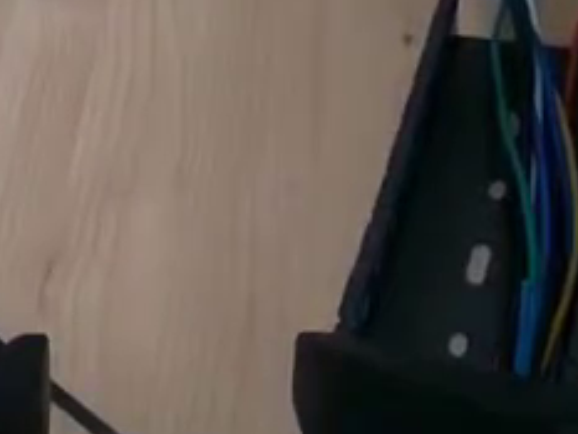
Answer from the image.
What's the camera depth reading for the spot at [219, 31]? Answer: 0.302 m.
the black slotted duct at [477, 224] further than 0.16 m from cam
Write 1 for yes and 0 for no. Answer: 1
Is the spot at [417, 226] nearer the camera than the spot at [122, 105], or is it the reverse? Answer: The spot at [417, 226].
